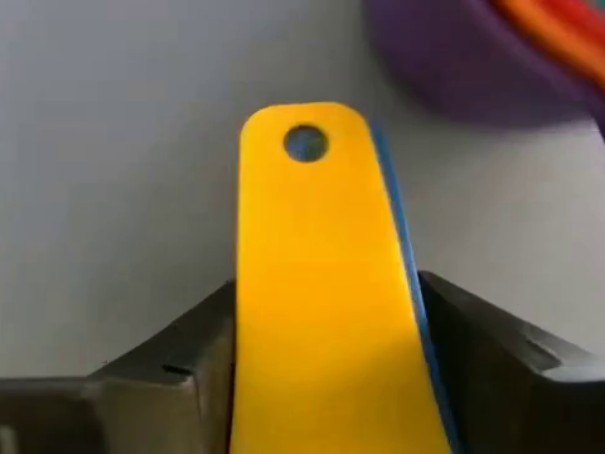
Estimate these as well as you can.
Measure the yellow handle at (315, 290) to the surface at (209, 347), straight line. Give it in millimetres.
Somewhere around 24 mm.
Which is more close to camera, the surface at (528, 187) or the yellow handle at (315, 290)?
That would be the yellow handle at (315, 290).
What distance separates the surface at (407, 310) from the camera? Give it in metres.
The surface at (407, 310) sits about 0.081 m away.
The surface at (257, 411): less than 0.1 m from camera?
Yes
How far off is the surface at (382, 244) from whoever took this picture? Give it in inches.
The camera is 3.4 in from the surface at (382, 244).
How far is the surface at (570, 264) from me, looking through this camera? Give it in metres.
It's roughly 0.111 m from the lens.
